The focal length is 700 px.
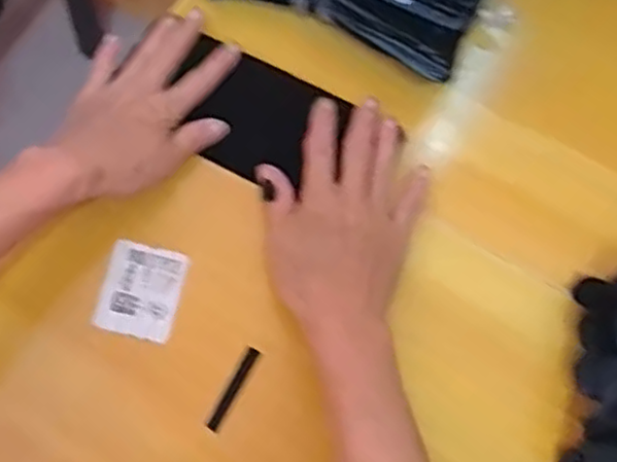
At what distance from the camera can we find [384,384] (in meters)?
0.396

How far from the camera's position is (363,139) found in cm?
48.0

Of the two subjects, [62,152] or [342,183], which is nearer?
[62,152]

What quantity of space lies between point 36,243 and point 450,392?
0.994 feet

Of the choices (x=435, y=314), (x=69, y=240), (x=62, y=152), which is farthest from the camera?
(x=435, y=314)

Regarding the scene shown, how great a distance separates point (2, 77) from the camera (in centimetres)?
105.7

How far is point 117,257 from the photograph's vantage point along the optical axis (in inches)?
17.55

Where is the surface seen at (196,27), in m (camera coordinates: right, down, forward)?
(-0.081, -0.146, 0.486)

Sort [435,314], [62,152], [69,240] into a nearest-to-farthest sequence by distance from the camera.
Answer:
[62,152] → [69,240] → [435,314]

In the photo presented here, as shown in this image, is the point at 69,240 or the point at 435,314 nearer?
the point at 69,240

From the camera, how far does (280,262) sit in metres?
0.436

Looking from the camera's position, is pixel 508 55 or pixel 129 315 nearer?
pixel 129 315

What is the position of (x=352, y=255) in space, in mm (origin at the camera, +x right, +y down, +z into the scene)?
(25, 14, 430)

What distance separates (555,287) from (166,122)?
0.284 m

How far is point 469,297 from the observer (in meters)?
0.527

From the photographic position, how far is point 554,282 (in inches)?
20.10

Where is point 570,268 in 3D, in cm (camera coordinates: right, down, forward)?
(17.7, 2.4, 51.8)

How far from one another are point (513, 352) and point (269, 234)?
18.8 centimetres

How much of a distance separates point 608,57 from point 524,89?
0.059 metres

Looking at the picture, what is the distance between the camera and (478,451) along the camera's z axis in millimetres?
497

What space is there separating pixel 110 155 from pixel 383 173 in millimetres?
181

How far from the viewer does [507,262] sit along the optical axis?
0.521 m

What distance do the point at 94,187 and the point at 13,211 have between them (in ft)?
0.166
